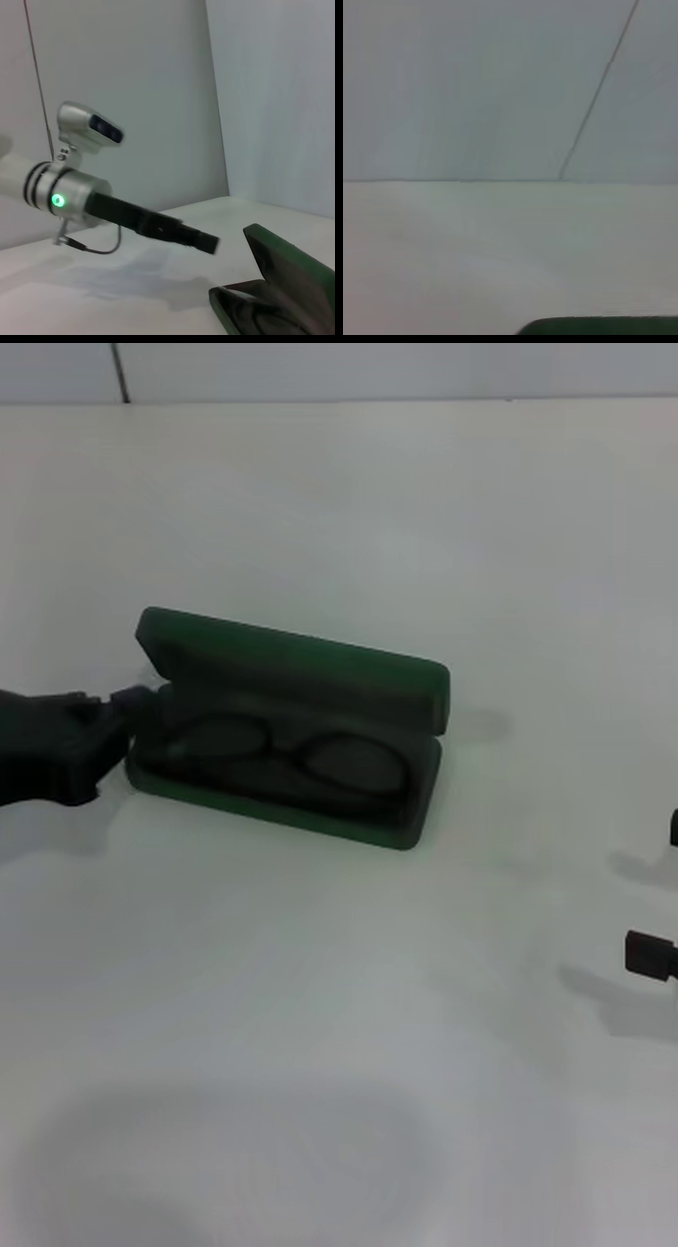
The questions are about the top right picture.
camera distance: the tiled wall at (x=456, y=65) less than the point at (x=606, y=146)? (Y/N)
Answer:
Y
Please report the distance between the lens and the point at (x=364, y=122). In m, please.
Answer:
0.406 m
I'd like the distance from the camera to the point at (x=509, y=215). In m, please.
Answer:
0.488 m
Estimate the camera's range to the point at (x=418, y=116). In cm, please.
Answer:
43.6 cm
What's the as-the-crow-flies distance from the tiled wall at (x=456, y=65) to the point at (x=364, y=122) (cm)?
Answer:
8.6 cm
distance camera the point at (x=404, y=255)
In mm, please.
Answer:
366 mm
